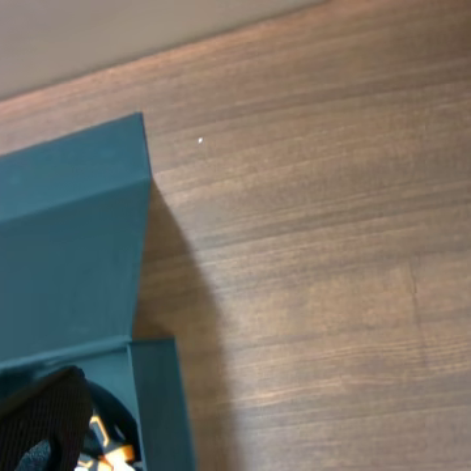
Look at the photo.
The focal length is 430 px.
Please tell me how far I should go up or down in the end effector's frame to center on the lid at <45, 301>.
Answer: 0.141 metres down.
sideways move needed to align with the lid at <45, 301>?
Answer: 0.226 metres left.
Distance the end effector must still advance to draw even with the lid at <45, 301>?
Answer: Roughly 0.245 metres.
